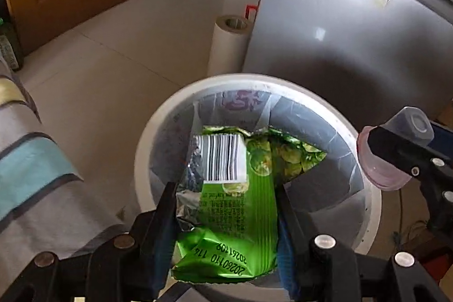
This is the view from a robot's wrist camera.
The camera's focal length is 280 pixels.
1. need width of the green snack bag seen at column 225, row 193
Probably around 3.6cm.
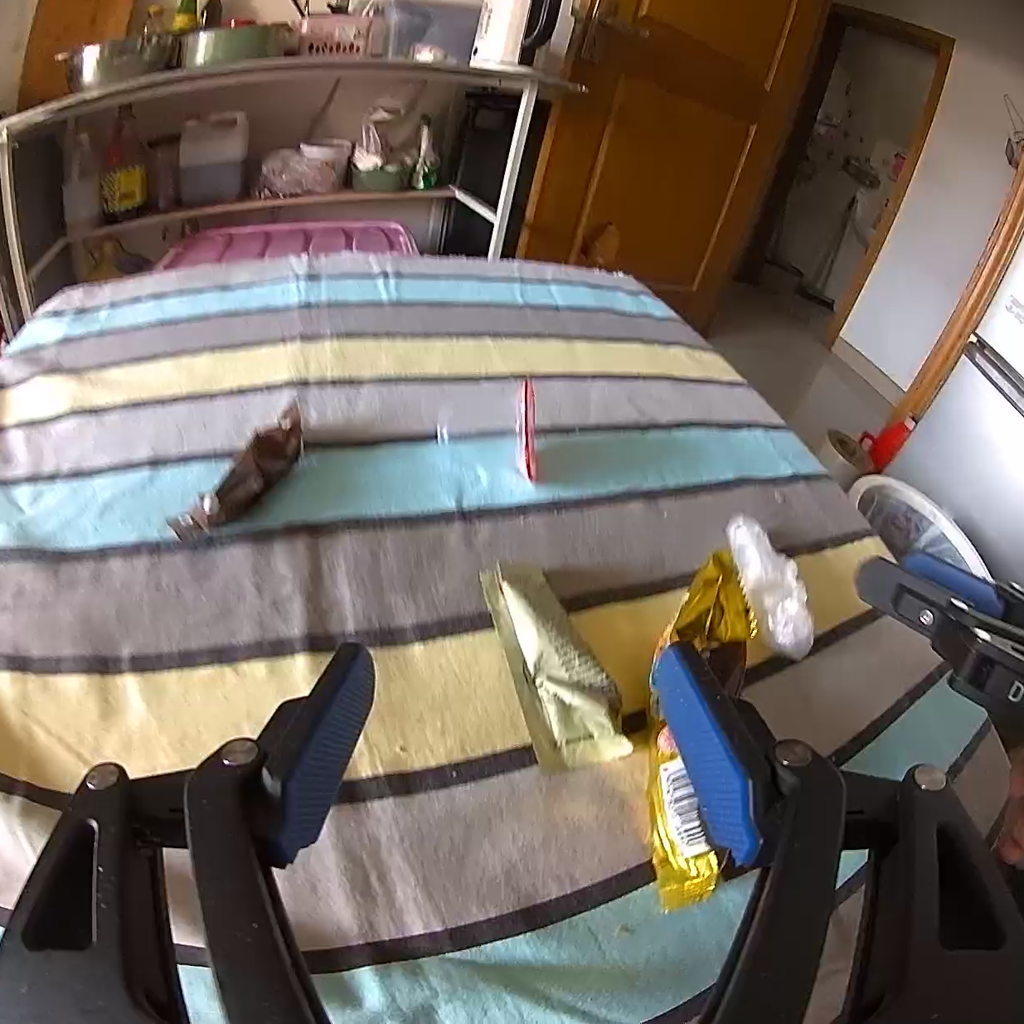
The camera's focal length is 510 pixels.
2. need width of the gold wrapper seen at column 569, row 696
Probably around 2.8cm.
